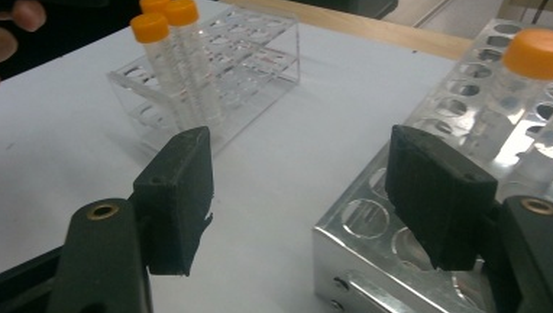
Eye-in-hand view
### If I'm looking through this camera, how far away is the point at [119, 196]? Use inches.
9.9 inches

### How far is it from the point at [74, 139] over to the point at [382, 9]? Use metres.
1.884 metres

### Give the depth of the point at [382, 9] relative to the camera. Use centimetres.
179.1 centimetres

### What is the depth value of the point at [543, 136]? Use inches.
4.9 inches

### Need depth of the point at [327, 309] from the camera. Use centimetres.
18.0 centimetres

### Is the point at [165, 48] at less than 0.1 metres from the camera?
no

